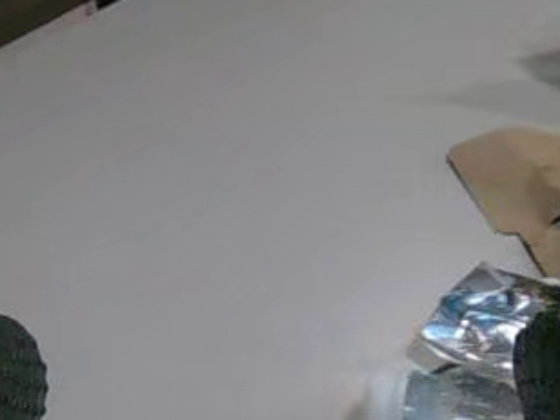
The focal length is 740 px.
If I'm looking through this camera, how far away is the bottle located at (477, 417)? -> 0.245 metres.
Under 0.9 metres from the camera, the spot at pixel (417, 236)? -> Yes.
